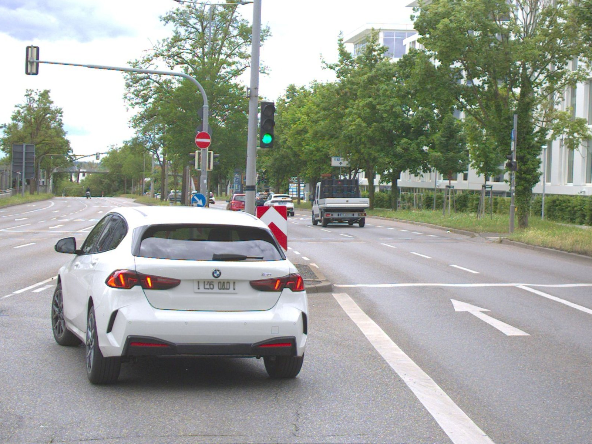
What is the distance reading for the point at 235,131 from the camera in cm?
4927

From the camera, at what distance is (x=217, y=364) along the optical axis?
9.56 m

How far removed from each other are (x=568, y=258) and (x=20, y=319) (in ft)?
59.7

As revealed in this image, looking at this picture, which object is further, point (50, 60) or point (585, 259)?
point (50, 60)

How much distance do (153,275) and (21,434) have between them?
1.57m

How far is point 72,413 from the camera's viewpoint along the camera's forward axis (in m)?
9.48

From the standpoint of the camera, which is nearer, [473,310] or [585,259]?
[473,310]

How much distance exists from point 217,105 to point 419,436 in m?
41.9

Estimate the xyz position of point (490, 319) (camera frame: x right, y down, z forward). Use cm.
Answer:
(254, 126, 1654)

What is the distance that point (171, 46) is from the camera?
208ft

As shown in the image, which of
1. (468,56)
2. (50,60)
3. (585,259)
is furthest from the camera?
(468,56)

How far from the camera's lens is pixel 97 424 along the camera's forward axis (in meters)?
9.11

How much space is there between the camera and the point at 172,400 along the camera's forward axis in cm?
996

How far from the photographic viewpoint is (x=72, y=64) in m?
43.0

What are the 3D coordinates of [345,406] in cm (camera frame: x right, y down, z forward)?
(38, 141, 976)

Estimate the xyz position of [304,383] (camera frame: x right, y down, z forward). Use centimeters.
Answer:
(7, 129, 1019)

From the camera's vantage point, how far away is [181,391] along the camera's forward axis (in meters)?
10.1

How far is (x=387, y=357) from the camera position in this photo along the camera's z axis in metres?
12.7

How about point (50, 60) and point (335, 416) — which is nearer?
point (335, 416)

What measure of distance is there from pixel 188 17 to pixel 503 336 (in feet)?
166

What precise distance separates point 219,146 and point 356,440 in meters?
34.8

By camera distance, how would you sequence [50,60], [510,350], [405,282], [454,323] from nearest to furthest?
[510,350] < [454,323] < [405,282] < [50,60]

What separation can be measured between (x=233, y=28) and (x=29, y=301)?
45232mm
